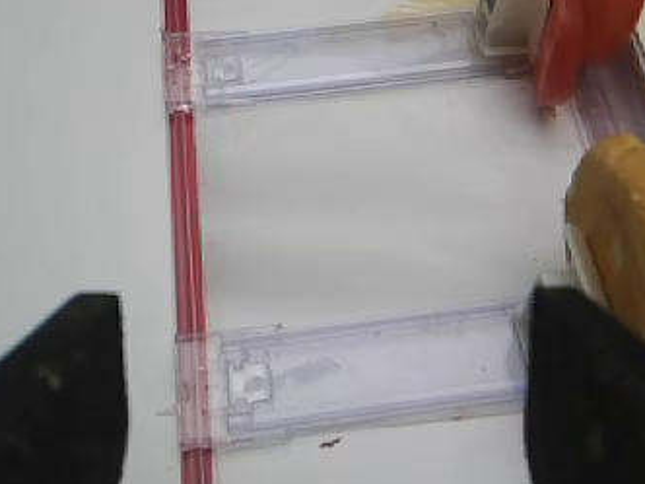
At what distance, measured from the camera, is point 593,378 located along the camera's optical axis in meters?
0.099

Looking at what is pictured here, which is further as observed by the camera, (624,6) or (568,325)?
(624,6)

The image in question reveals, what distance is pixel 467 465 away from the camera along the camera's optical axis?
32.0cm

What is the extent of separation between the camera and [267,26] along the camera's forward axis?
411mm

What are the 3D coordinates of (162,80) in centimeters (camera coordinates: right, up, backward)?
(-6.8, 6.8, -39.8)

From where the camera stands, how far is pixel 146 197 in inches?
14.60

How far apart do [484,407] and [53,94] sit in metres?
0.214

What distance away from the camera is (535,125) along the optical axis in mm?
385

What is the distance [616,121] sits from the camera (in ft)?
1.238

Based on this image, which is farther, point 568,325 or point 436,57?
point 436,57

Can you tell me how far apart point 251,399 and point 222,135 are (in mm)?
111

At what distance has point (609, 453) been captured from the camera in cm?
9.7

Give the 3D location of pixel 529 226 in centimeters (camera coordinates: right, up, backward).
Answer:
(7.8, 0.6, -36.2)

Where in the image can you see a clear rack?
(340, 65)

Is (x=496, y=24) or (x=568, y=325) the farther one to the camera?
(x=496, y=24)

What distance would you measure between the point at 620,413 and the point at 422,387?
0.242 metres

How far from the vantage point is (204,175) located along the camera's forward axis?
375 mm
